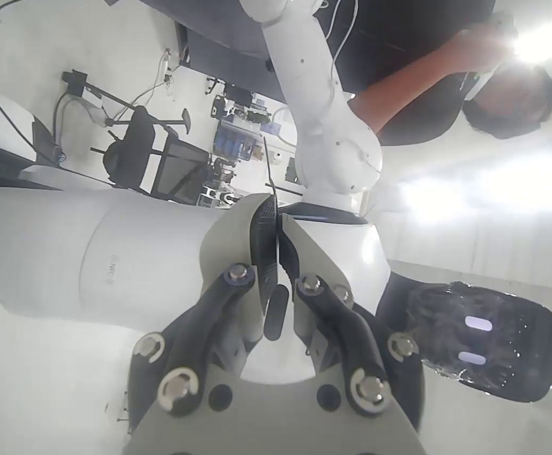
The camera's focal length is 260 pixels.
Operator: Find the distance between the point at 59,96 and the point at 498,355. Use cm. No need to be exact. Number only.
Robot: 173
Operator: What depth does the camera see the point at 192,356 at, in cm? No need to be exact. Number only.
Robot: 6
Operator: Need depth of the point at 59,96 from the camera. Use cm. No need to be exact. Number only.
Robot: 113
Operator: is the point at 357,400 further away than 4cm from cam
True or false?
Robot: true
